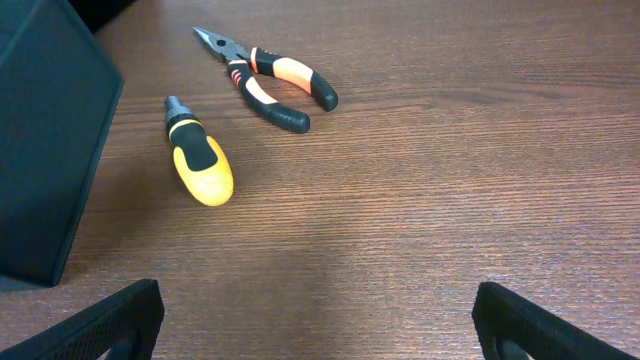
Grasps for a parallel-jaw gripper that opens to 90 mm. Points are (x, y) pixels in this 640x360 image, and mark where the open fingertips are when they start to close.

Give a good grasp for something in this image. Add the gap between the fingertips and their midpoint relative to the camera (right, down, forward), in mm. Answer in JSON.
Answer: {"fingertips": [[165, 166], [224, 133]], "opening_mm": 47, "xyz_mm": [-86, -20, 230]}

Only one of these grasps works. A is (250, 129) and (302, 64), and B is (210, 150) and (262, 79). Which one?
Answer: A

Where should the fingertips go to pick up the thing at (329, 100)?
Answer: [[219, 111], [274, 48]]

